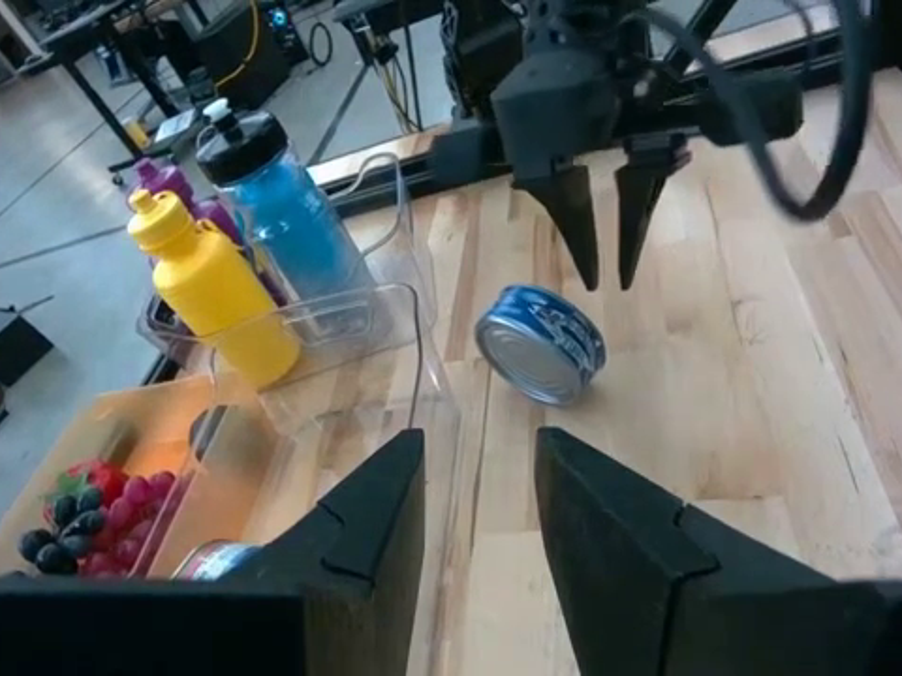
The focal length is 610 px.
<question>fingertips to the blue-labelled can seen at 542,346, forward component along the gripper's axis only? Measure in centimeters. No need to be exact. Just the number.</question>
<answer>26</answer>
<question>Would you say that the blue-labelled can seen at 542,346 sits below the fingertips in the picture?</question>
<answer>no</answer>
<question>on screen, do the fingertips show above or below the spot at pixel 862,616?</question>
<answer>above</answer>
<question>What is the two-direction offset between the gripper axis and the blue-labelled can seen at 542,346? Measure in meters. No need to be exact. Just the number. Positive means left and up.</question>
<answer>(-0.06, -0.07)</answer>
